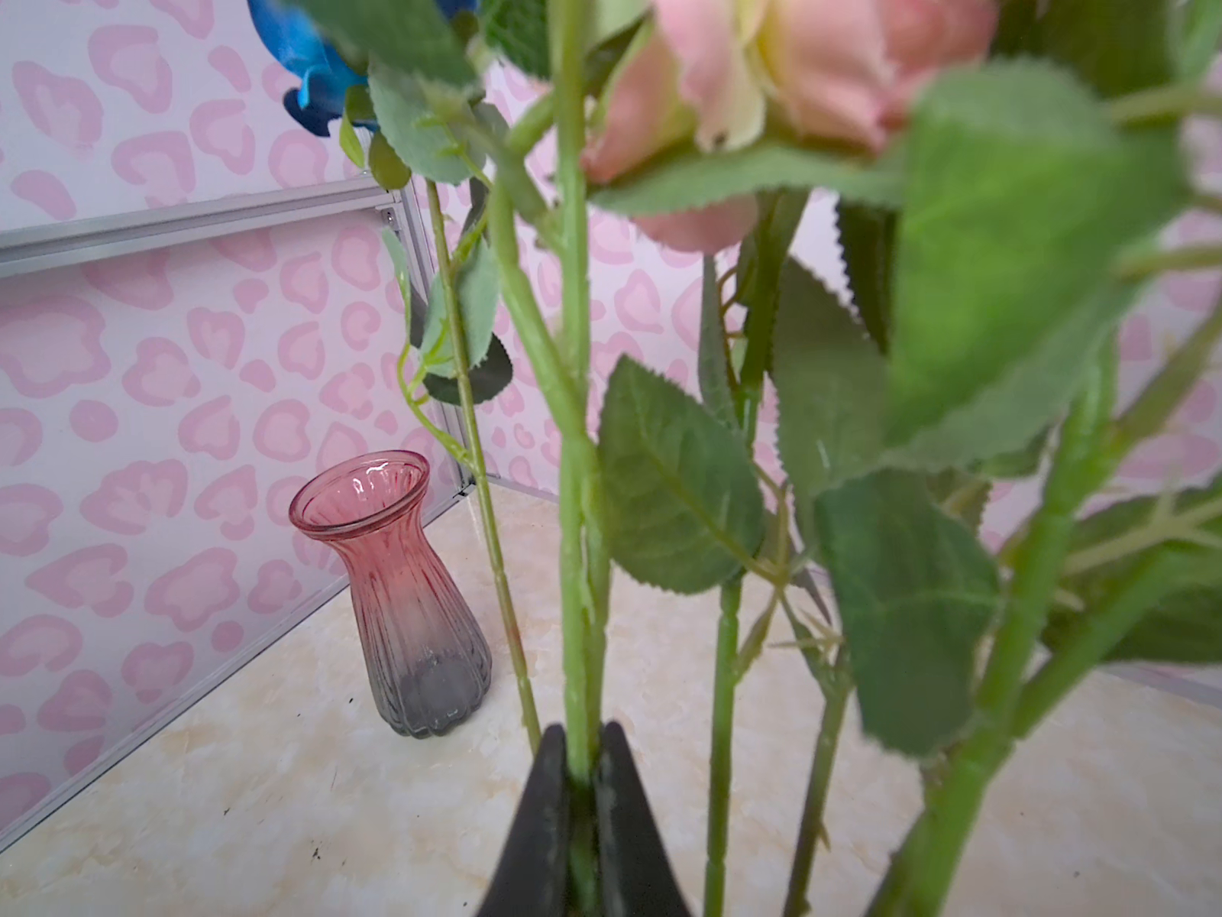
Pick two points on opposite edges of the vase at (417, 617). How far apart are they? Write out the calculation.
True size ≈ 22.3 cm
Opposite edges: (345, 462), (464, 718)
Apparent size = √((464 − 345)² + (718 − 462)²) = 282 px
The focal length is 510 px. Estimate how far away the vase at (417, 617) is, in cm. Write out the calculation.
Depth = focal length × true size / apparent size = 510 × 22.3 / 282 = 40.3 cm
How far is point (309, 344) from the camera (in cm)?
62.4
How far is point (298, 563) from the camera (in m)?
0.66
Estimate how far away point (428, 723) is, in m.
0.43
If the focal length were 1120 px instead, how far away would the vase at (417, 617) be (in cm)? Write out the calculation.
Depth = focal length × true size / apparent size = 1120 × 22.3 / 282 = 88.6 cm
